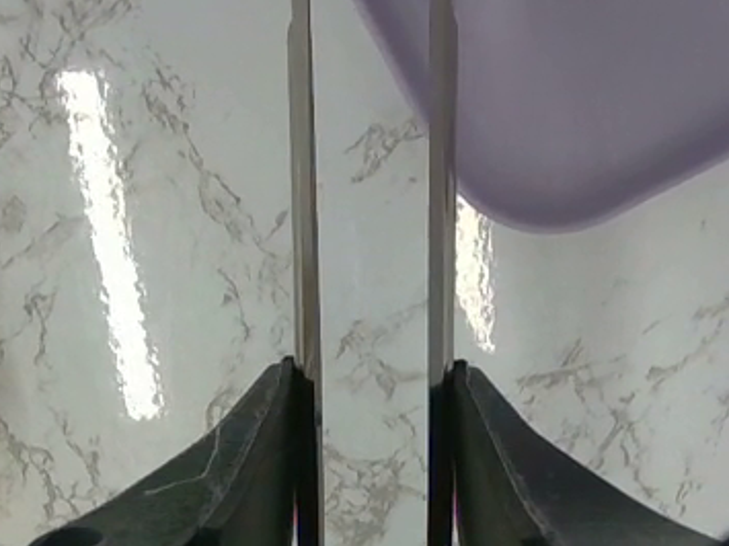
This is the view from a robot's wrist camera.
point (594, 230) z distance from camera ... 24 cm.
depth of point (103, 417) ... 27 cm.
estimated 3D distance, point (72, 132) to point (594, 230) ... 16 cm.
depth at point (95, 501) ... 28 cm.
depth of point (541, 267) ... 25 cm.
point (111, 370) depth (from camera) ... 26 cm.
